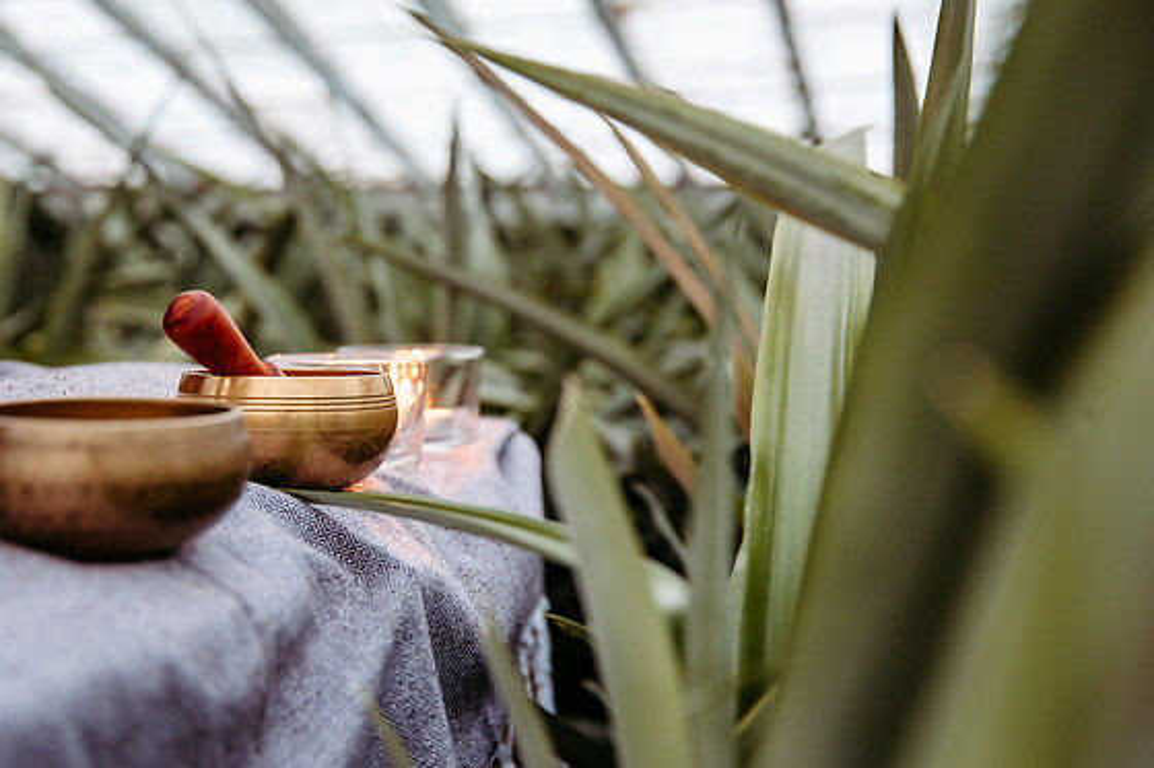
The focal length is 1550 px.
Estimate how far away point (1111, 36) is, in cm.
53.3
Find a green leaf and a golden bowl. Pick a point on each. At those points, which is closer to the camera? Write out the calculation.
Green leaf: pixel (796, 423), depth ≈ 83.1 cm
Golden bowl: pixel (308, 423), depth ≈ 91.6 cm
Compare the depths: 83.1 < 91.6
Answer: green leaf
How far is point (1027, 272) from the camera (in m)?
0.54
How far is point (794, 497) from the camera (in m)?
0.80
